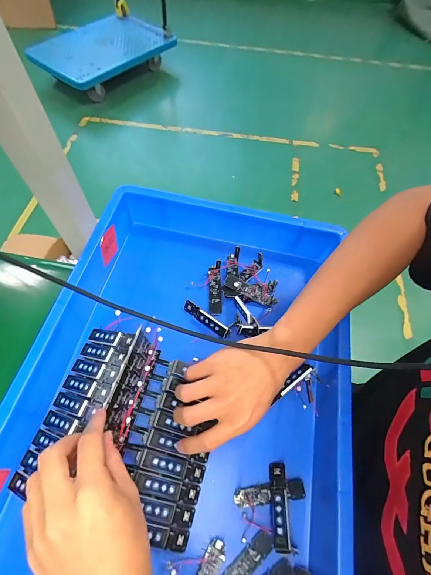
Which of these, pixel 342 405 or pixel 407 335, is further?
pixel 407 335

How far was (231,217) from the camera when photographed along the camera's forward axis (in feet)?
1.480

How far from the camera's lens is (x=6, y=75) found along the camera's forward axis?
0.768ft

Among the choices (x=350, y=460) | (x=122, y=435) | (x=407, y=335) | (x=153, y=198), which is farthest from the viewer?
(x=407, y=335)

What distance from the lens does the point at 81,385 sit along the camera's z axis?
33.2 centimetres

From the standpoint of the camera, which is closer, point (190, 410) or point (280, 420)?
point (190, 410)

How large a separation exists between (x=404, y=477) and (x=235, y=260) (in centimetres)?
32.8

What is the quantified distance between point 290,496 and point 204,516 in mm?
98

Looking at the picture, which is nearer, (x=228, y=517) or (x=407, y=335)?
(x=228, y=517)

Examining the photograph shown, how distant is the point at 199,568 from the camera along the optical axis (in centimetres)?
29.6

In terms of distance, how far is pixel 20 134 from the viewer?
0.265 metres

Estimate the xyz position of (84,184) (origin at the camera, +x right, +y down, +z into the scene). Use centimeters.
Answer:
(-86.1, -67.4, 189.9)

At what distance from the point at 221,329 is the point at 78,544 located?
0.258 meters

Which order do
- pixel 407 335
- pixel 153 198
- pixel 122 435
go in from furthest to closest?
pixel 407 335 → pixel 153 198 → pixel 122 435

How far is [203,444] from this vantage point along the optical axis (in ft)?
0.959

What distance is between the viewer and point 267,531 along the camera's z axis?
1.022ft

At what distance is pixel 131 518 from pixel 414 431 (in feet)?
0.829

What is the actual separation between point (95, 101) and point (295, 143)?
1452 millimetres

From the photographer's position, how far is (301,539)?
12.27 inches

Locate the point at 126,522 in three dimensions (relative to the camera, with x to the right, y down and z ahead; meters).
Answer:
(-0.063, 0.167, 0.207)

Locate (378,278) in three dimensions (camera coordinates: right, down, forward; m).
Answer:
(0.178, -0.009, 0.316)

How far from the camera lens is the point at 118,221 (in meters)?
0.491

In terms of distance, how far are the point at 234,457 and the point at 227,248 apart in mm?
306
